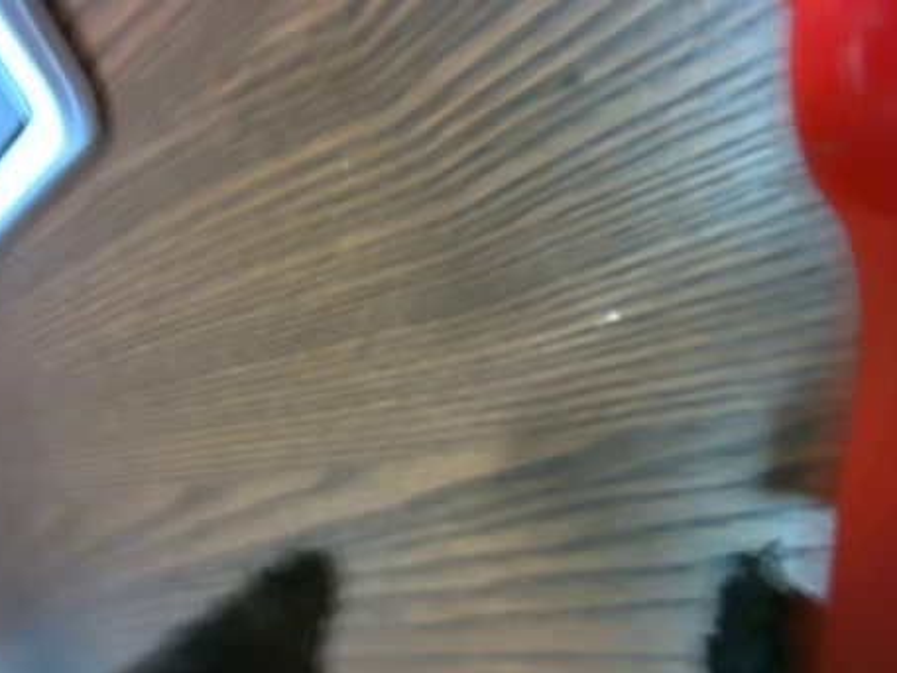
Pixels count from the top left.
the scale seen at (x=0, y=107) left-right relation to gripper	left
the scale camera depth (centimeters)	15.7
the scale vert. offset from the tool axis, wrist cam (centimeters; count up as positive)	+6.1
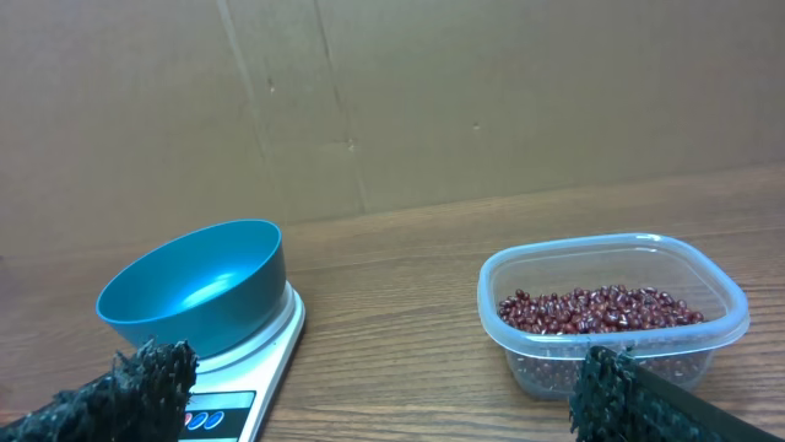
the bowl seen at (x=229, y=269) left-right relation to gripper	left
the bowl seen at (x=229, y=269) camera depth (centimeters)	44.7
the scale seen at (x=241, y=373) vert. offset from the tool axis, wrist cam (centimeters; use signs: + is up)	-19.1
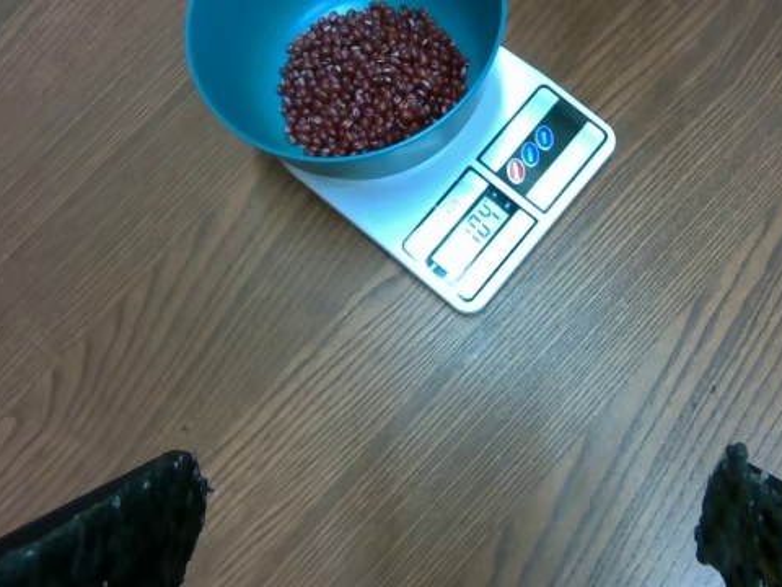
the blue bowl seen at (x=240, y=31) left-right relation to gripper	left
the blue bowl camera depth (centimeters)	30.3
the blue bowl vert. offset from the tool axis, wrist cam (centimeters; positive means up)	+7.5
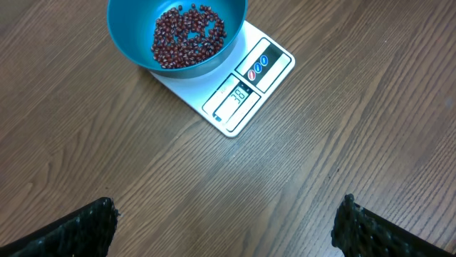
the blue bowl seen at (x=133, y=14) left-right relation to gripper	left
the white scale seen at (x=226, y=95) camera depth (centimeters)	32.7
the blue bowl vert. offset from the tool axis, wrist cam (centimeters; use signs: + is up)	+7.4
